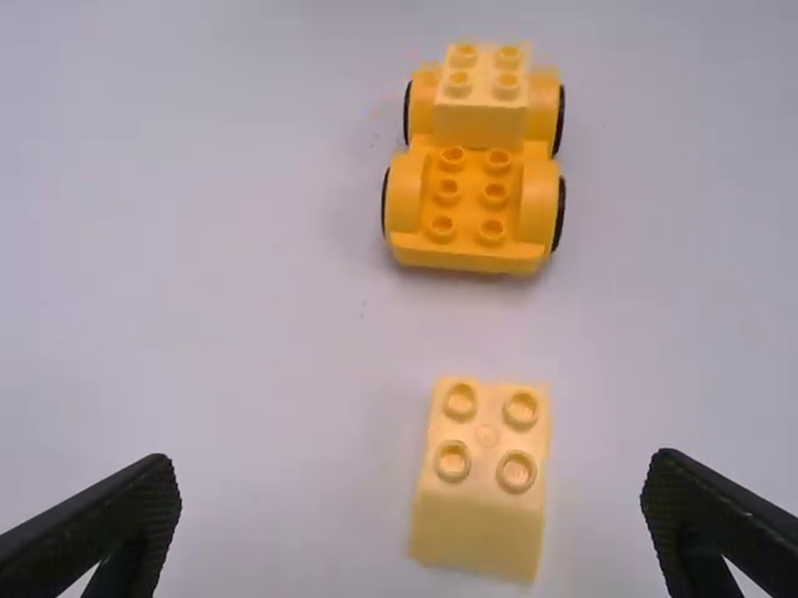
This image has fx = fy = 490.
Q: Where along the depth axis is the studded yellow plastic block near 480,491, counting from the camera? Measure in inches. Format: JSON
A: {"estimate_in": 4.7}
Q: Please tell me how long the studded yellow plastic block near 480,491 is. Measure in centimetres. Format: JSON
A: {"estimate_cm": 4.8}
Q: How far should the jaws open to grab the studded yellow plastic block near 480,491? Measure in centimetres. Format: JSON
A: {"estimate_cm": 3.0}
